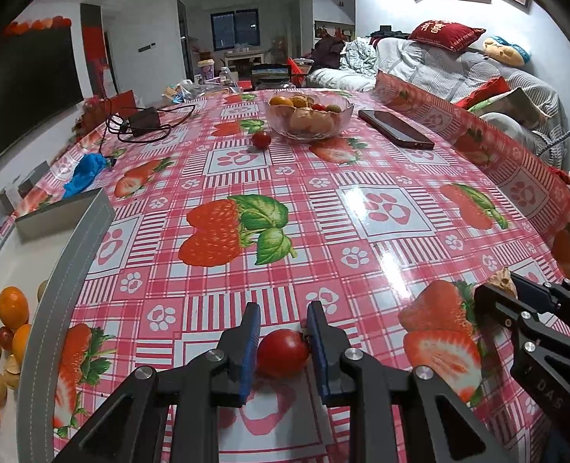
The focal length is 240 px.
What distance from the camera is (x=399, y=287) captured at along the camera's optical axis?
134mm

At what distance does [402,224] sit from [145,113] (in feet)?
1.640

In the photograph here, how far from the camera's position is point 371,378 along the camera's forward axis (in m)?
0.060

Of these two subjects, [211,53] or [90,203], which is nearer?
[90,203]

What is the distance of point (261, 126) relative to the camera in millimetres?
346

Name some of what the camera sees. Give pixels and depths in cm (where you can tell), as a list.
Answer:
- strawberry tablecloth (366, 250): 15.6 cm
- phone (396, 128): 33.1 cm
- small red tomato (283, 353): 9.1 cm
- grey-rimmed tray (57, 296)
- blue cloth (85, 173): 26.9 cm
- loose tomato (261, 139): 27.1 cm

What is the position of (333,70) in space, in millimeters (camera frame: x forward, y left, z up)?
(1958, -487, 1630)

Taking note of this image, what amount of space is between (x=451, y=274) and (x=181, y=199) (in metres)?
0.237

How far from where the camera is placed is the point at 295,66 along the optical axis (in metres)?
2.012

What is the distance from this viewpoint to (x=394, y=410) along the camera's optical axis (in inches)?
3.23

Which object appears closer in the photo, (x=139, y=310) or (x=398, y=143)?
(x=139, y=310)

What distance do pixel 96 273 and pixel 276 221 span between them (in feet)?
0.511

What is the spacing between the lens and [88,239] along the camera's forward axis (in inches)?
6.00

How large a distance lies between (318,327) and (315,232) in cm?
8.9

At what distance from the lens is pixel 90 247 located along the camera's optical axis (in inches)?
6.07

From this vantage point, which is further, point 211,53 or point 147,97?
point 211,53

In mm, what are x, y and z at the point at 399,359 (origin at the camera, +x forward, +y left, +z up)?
(100, -60, -66)

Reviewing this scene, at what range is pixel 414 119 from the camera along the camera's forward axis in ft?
1.327
